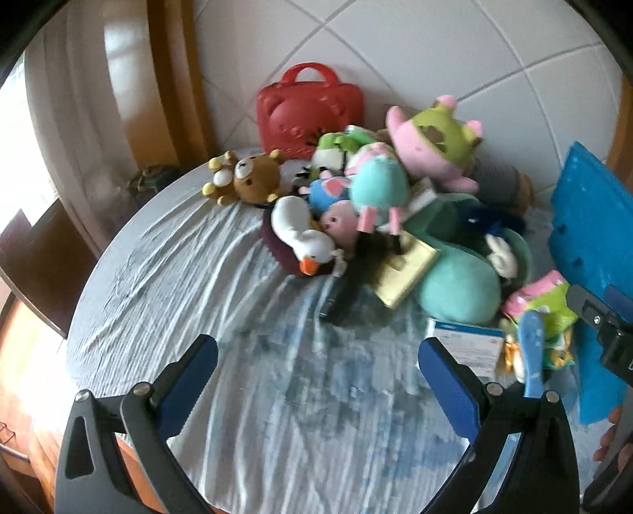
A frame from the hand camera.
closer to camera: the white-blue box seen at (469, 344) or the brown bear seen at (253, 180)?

white-blue box

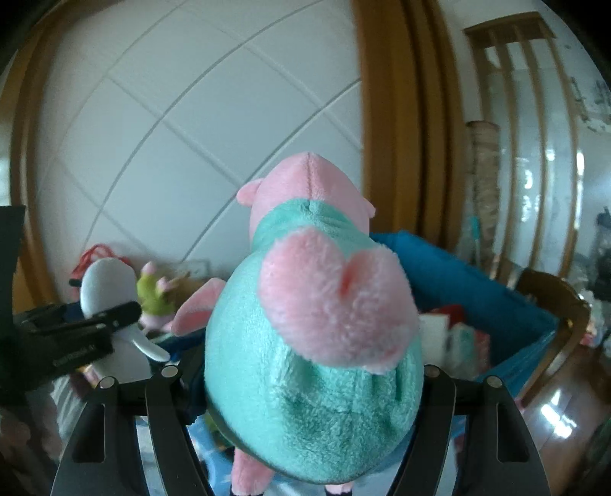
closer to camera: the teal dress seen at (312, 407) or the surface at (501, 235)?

teal dress seen at (312, 407)

